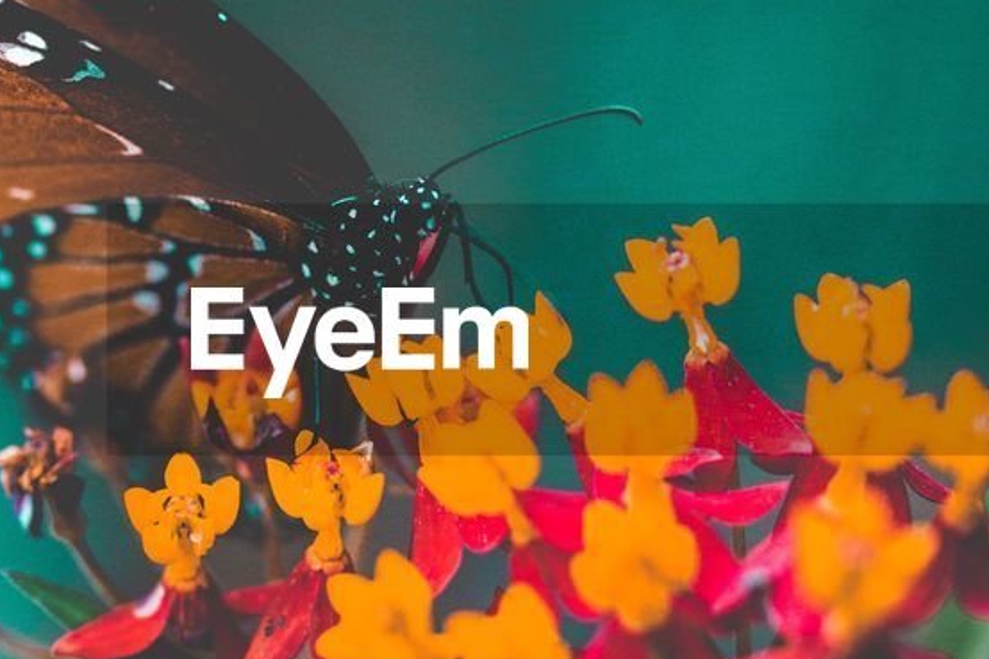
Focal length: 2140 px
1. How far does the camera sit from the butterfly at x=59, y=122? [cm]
roughly 13.4 centimetres
